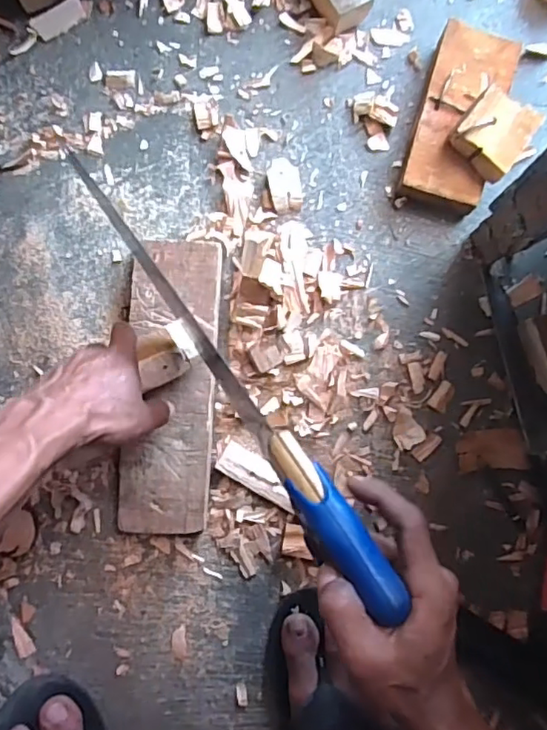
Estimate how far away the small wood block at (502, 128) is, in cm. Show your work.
Edge pixels: (530, 106), (480, 177)
Actual size ≈ 8.3 cm
Size in the image = sqrt((530 - 480)^2 + (177 - 106)^2) = 87 px
Focal length ≈ 580 px
Distance = focal length * actual size / size in the image = 580 * 8.3 / 87 = 55.3 cm
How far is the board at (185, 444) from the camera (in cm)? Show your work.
Edge pixels: (179, 241), (160, 534)
Actual size ≈ 28.2 cm
Size in the image = sqrt((179 - 160)^2 + (534 - 241)^2) = 294 px
Distance = focal length * actual size / size in the image = 580 * 28.2 / 294 = 55.6 cm
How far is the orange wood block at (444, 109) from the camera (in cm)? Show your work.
Edge pixels: (484, 31), (434, 206)
Actual size ≈ 18.3 cm
Size in the image = sqrt((484 - 434)^2 + (206 - 31)^2) = 182 px
Distance = focal length * actual size / size in the image = 580 * 18.3 / 182 = 58.3 cm
